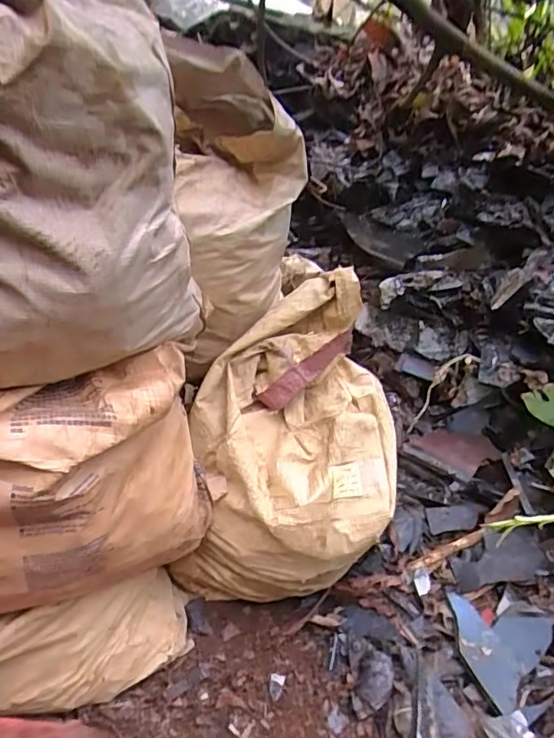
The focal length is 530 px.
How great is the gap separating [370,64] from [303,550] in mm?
999

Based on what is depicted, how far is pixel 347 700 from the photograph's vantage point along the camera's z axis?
0.714m

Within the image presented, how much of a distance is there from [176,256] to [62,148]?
0.160m

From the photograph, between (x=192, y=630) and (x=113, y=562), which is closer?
(x=113, y=562)

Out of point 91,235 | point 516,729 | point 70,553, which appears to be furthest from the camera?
point 516,729

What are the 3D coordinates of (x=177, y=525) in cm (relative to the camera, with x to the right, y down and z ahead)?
(-11.5, 18.2, 61.3)

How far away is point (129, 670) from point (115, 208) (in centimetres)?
57.4

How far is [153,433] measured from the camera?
0.590m

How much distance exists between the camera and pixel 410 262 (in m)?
1.074

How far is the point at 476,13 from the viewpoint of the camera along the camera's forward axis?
928 millimetres

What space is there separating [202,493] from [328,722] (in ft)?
1.134

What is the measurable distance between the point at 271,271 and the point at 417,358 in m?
0.370

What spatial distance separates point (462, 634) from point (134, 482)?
0.528 meters

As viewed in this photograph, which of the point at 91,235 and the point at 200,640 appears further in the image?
the point at 200,640

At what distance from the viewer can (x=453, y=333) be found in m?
0.983

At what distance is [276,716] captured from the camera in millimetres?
695

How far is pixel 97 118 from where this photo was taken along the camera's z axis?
15.30 inches

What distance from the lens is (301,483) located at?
2.216ft

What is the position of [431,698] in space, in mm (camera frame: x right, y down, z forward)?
(200, 427, 684)

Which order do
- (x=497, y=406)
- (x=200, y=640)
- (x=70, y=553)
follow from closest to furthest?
(x=70, y=553)
(x=200, y=640)
(x=497, y=406)

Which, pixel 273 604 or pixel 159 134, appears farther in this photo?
pixel 273 604

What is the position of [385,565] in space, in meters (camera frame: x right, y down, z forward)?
(0.169, 0.306, 0.824)

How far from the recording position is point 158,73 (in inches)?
17.30
